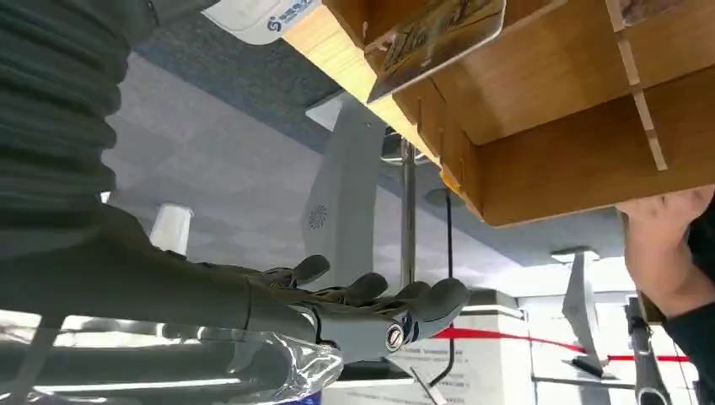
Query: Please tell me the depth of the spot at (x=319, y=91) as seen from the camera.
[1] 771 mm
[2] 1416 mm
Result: 2
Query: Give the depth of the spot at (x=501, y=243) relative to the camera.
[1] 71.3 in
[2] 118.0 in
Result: 2
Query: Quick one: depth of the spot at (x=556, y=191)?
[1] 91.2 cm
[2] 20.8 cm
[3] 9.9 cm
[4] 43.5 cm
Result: 2
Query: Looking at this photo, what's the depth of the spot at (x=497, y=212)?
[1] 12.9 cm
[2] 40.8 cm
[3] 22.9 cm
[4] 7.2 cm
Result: 3
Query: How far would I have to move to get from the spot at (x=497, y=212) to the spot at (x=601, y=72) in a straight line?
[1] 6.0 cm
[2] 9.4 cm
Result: 2
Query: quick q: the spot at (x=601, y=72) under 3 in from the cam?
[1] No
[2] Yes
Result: 1
